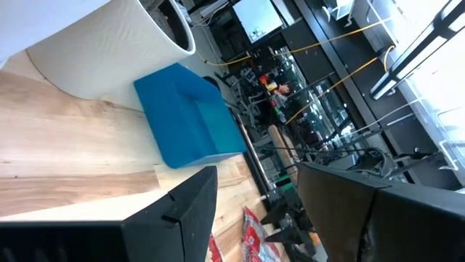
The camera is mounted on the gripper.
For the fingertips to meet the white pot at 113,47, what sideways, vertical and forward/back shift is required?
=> left 123 mm, up 56 mm and forward 135 mm
